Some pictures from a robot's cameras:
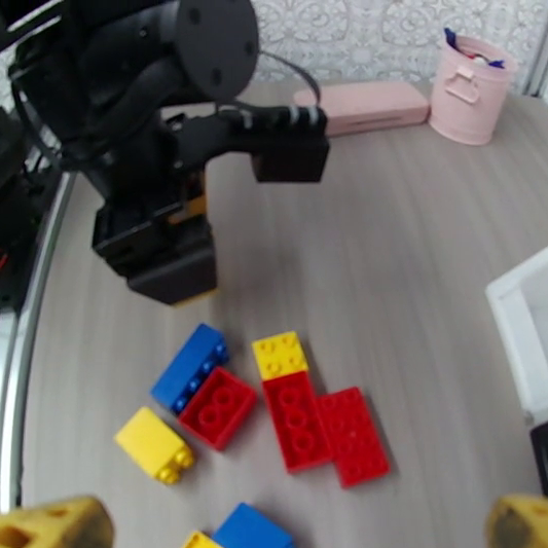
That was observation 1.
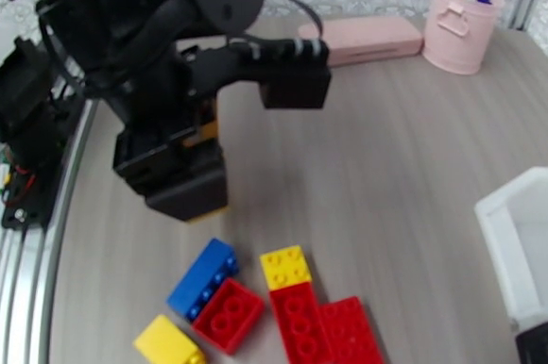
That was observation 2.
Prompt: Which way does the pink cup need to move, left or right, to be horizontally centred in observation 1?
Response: Left.

